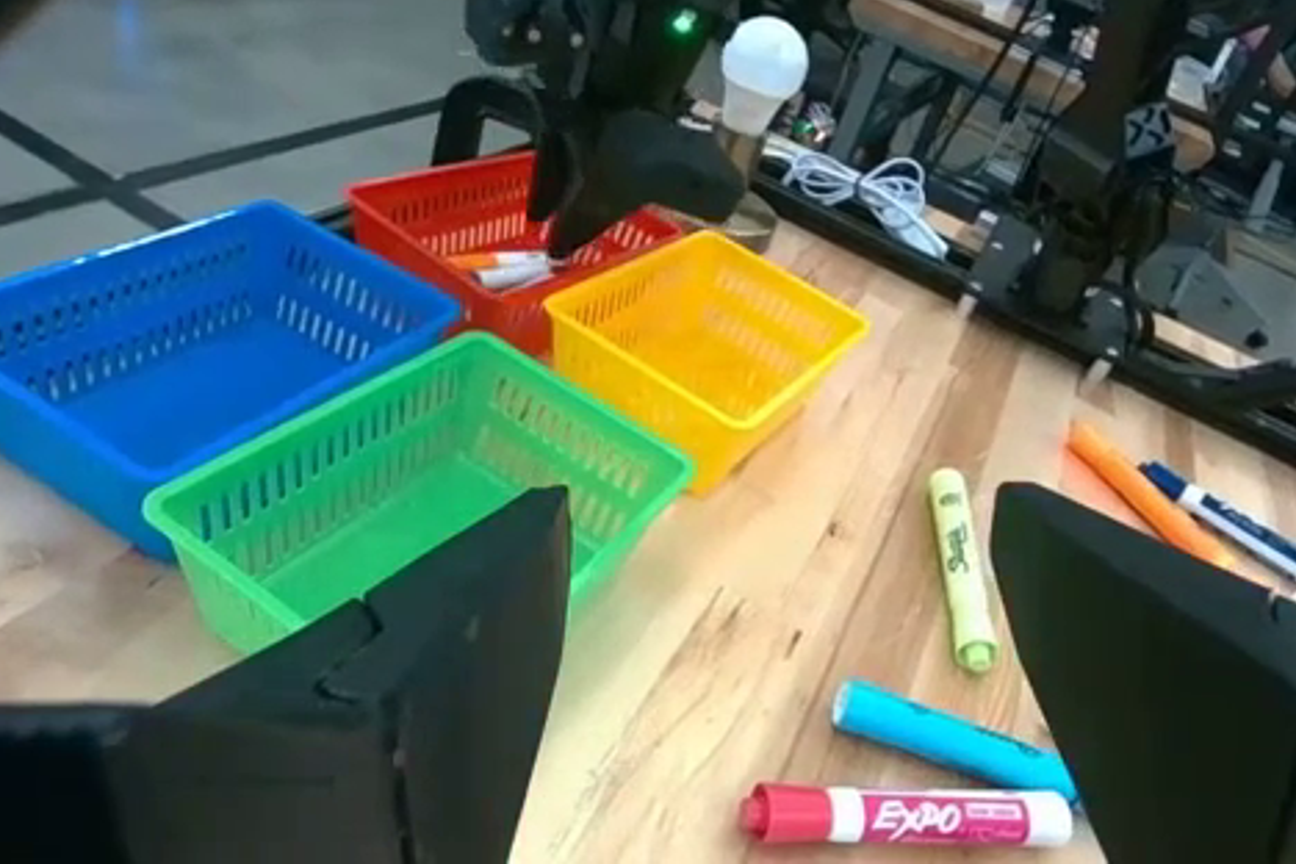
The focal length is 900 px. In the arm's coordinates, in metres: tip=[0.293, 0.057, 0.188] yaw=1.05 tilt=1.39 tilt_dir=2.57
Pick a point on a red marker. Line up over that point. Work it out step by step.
Red marker: at (793, 812)
Going straight down, the gripper lands: below the picture
Gap right in the picture ≈ 0.067 m
Gap up in the picture ≈ 0.090 m
Picture right, in the arm's axes = (cos(yaw), sin(yaw)) = (cos(1.05), sin(1.05)) = (0.498, 0.867)
Picture up, in the arm's axes = (-sin(yaw), cos(yaw)) = (-0.867, 0.498)
Move = gap right × picture right + gap up × picture up = 0.067 × (0.498, 0.867) + 0.090 × (-0.867, 0.498) = (-0.045, 0.103) m
New position = tip + move = (0.293, 0.057) + (-0.045, 0.103) = (0.248, 0.160) m
Distance to move = √((-0.045)² + 0.103²) = 0.112 m
Already lined up (within 0.02 m)? 0.112 ≥ 0.02, so no
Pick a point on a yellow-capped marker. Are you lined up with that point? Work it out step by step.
Yellow-capped marker: at (959, 546)
Going straight down, the gripper lands: below the picture
Gap right in the picture ≈ 0.161 m
Gap up in the picture ≈ 0.240 m
Picture right, in the arm's axes = (cos(yaw), sin(yaw)) = (cos(1.05), sin(1.05)) = (0.498, 0.867)
Picture up, in the arm's axes = (-sin(yaw), cos(yaw)) = (-0.867, 0.498)
Move = gap right × picture right + gap up × picture up = 0.161 × (0.498, 0.867) + 0.240 × (-0.867, 0.498) = (-0.128, 0.259) m
New position = tip + move = (0.293, 0.057) + (-0.128, 0.259) = (0.165, 0.316) m
Distance to move = √((-0.128)² + 0.259²) = 0.289 m
Lined up (within 0.02 m)? 0.289 ≥ 0.02, so no
